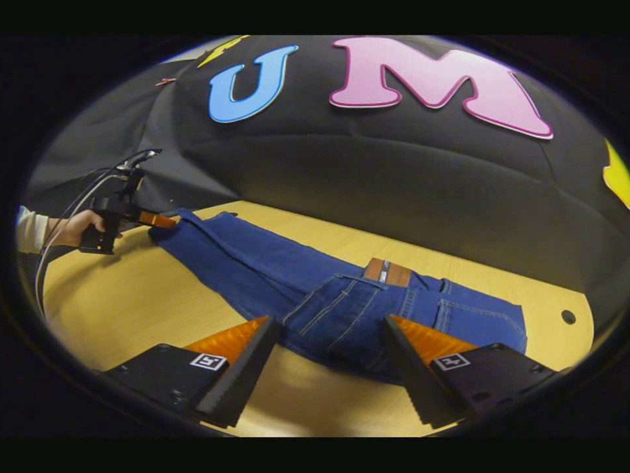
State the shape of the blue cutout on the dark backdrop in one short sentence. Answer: It is shaped like the letter U.
What's the 3D distance the point near <394, 272> to the spot at <402, 123>? Report lengths in cm. Digits only. Answer: 28.5
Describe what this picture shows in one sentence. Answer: A pair of blue jeans lies on a light wooden table in front of a dark backdrop with colorful letters, with gripper jaws in the foreground and a hand holding another gripper at the left.
I'd like the distance from the camera to the point near <394, 272>. Report lengths in cm. Digits only. Answer: 28.7
